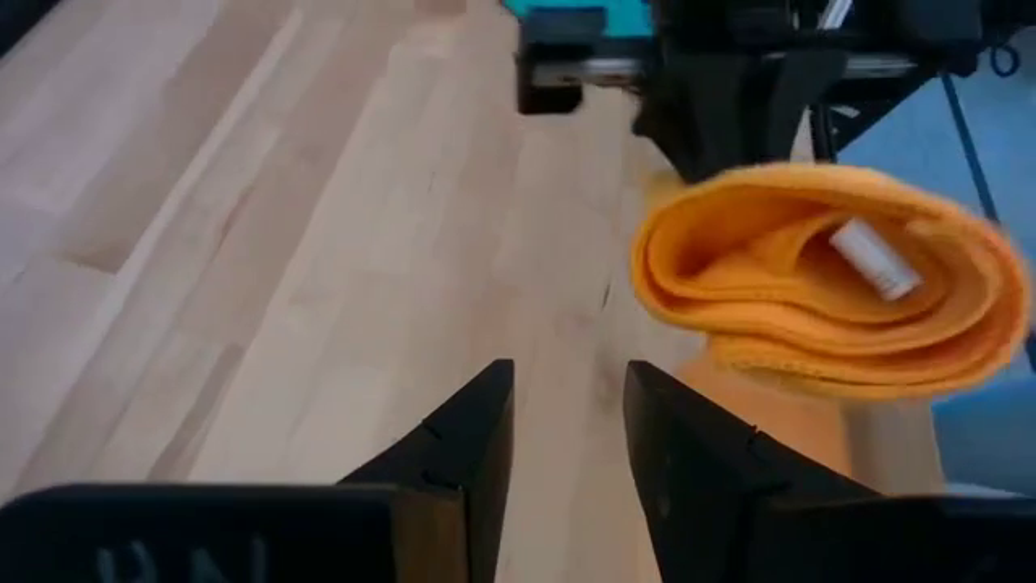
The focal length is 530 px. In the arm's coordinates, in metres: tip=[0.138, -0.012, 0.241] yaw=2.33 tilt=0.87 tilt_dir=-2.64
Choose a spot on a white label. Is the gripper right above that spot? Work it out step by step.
White label: at (858, 242)
Spot straight below the gripper: (421, 511)
Gap right in the image ≈ 0.064 m
Gap up in the image ≈ 0.033 m
Image right, in the arm's axes = (cos(yaw), sin(yaw)) = (cos(2.33), sin(2.33)) = (-0.688, 0.725)
Image up, in the arm's axes = (-sin(yaw), cos(yaw)) = (-0.725, -0.688)
Move = gap right * image right + gap up * image up = 0.064 * (-0.688, 0.725) + 0.033 * (-0.725, -0.688) = (-0.068, 0.024) m
Target = tip + move = (0.138, -0.012) + (-0.068, 0.024) = (0.070, 0.012) m
Distance to move = sqrt((-0.068)^2 + 0.024^2) = 0.072 m
Lined up (within 0.02 m)? 0.072 >= 0.02, so no
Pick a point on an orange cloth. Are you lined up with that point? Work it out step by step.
Orange cloth: at (742, 276)
Spot straight below the gripper: (421, 511)
Gap right in the image ≈ 0.047 m
Gap up in the image ≈ 0.032 m
Image right, in the arm's axes = (cos(yaw), sin(yaw)) = (cos(2.33), sin(2.33)) = (-0.688, 0.725)
Image up, in the arm's axes = (-sin(yaw), cos(yaw)) = (-0.725, -0.688)
Move = gap right * image right + gap up * image up = 0.047 * (-0.688, 0.725) + 0.032 * (-0.725, -0.688) = (-0.056, 0.012) m
Target = tip + move = (0.138, -0.012) + (-0.056, 0.012) = (0.082, 0.000) m
Distance to move = sqrt((-0.056)^2 + 0.012^2) = 0.057 m
Lined up (within 0.02 m)? 0.057 >= 0.02, so no
